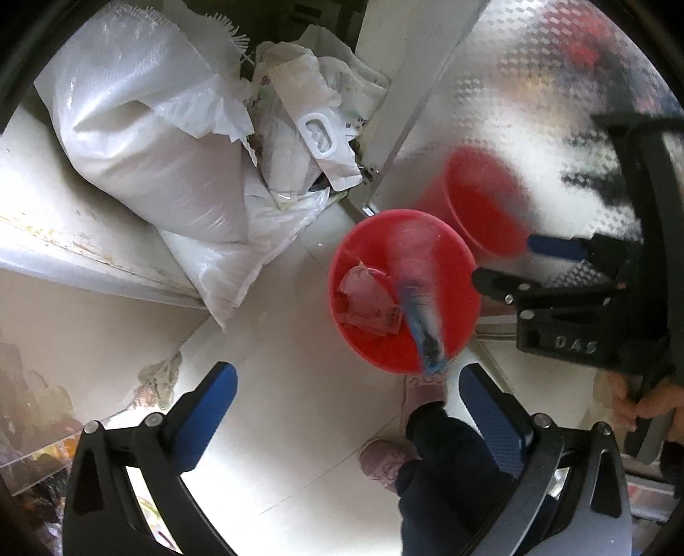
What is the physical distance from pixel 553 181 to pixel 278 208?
38.5cm

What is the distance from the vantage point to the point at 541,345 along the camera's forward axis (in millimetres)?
93

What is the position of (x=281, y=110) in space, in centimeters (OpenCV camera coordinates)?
(-8.3, -23.3, 27.7)

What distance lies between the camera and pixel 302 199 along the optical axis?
41.8 centimetres

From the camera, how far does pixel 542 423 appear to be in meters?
0.057

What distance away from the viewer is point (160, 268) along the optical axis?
27.2cm

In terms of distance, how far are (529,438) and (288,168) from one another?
397 mm

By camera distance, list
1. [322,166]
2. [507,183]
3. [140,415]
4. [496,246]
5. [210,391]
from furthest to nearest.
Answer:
1. [140,415]
2. [322,166]
3. [496,246]
4. [507,183]
5. [210,391]

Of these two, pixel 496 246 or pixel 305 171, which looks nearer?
pixel 496 246

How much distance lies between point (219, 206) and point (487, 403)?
339mm

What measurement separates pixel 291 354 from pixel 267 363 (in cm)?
5.3

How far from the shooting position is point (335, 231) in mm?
572

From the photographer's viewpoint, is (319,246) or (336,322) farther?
(319,246)

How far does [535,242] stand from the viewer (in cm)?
16.4

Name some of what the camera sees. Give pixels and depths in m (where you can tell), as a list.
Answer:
- shiny patterned metal panel (512, 107): 0.152 m
- greyish rag (160, 379): 0.448 m
- red bin (372, 341): 0.463 m
- crumpled clear wrapper (367, 299)
- floor (299, 427): 0.500 m

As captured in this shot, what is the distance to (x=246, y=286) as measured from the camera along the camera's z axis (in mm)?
396

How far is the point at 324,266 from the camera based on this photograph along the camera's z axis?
55.9 cm

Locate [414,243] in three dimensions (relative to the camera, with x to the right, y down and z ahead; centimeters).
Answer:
(11.1, -7.0, 40.6)
